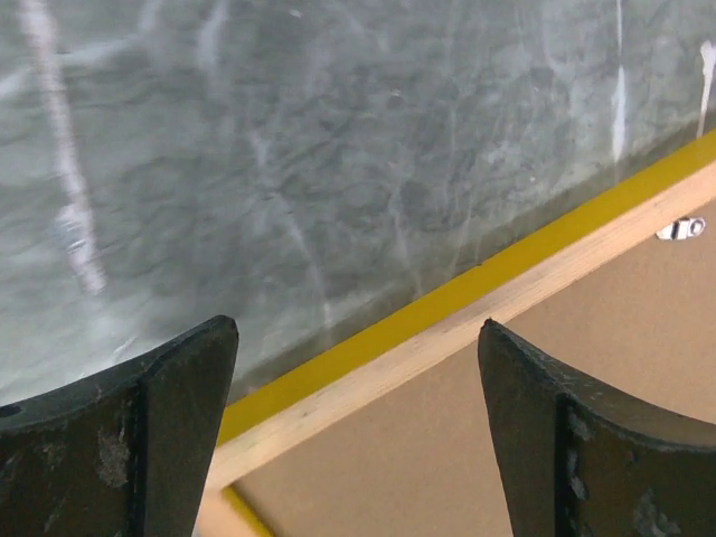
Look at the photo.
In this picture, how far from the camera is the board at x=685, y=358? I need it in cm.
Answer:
22.3 centimetres
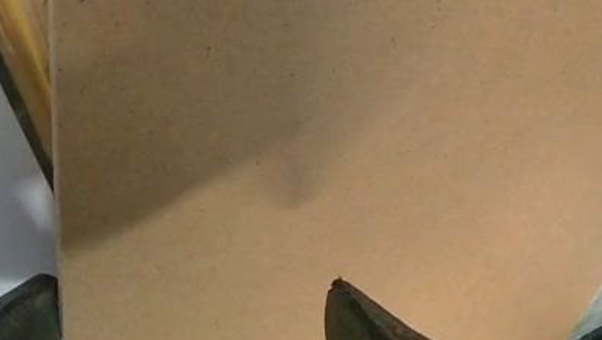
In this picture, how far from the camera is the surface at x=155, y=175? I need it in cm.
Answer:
14.8 centimetres
